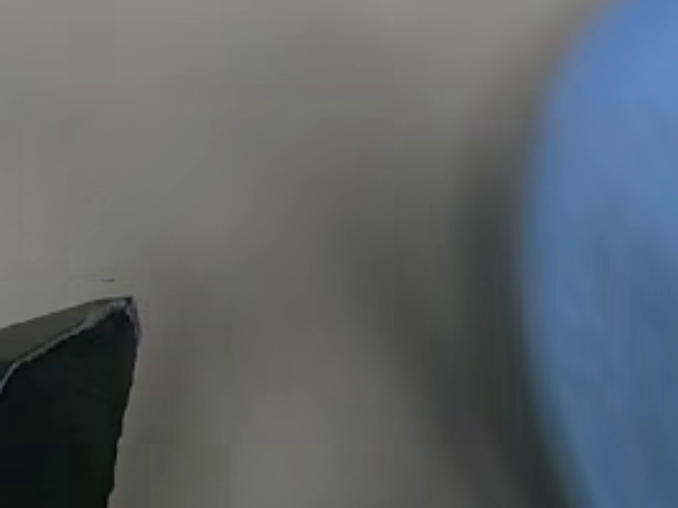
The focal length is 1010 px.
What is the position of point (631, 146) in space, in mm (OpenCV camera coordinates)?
(45, -17, 153)

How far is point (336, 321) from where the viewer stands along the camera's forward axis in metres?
0.133

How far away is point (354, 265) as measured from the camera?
0.453 feet

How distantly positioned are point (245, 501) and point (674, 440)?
0.054m

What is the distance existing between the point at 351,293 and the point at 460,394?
0.065ft

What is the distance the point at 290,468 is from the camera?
0.120 meters

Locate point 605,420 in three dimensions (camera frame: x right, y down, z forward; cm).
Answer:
(3.4, 2.1, 12.7)

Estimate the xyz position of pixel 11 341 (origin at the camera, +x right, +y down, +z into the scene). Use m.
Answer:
(-0.028, 0.007, 0.087)

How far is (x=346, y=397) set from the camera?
0.127m

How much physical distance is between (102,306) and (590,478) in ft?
0.204

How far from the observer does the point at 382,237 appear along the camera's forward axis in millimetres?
141

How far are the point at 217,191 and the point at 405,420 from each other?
0.136ft

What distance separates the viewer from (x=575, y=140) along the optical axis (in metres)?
0.151

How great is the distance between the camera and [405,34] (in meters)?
0.165

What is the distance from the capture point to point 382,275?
0.138m

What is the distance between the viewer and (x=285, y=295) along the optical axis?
0.134 meters
